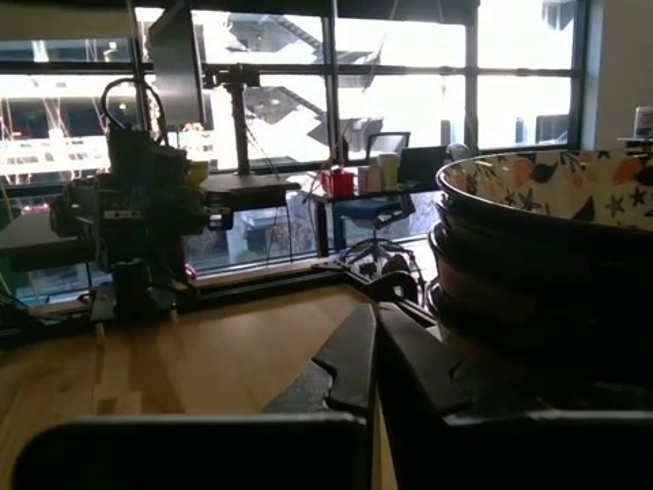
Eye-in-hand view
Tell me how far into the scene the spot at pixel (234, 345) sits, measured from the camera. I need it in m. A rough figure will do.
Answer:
The camera is 0.60 m from the spot at pixel (234, 345).
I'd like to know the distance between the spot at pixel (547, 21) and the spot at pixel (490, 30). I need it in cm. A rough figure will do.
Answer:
approx 67 cm
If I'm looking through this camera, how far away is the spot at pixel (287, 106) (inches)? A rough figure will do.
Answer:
Around 139 in.
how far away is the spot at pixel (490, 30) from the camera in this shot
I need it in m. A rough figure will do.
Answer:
I'd estimate 3.98 m.
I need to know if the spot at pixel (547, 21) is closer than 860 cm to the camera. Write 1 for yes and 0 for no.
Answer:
1
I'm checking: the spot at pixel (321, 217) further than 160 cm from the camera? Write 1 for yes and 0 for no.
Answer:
1
